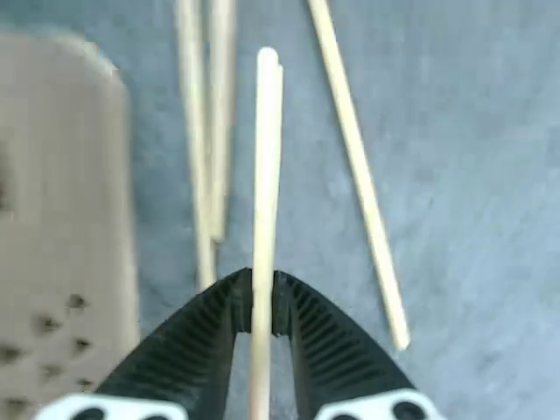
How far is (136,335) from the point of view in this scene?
17.3cm

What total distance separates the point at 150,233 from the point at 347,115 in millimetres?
95

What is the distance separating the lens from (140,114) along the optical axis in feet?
0.520

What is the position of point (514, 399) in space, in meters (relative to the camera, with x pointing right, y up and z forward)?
(0.093, -0.078, 0.163)

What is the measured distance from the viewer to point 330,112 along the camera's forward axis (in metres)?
0.150

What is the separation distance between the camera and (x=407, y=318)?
0.530ft

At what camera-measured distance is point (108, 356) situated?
15.9 cm

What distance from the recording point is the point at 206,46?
15.0cm

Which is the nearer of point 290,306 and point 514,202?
point 290,306

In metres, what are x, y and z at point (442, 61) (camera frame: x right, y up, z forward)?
(0.054, 0.053, 0.142)

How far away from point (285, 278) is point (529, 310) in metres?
0.102

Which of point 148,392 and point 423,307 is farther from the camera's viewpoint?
point 423,307

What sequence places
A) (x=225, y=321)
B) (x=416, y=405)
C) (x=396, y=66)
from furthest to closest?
(x=396, y=66), (x=225, y=321), (x=416, y=405)

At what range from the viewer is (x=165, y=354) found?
0.090 metres

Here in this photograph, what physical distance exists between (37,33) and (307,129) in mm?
114

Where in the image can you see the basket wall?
(61,220)

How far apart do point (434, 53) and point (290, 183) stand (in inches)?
2.75

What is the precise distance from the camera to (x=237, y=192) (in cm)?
16.0
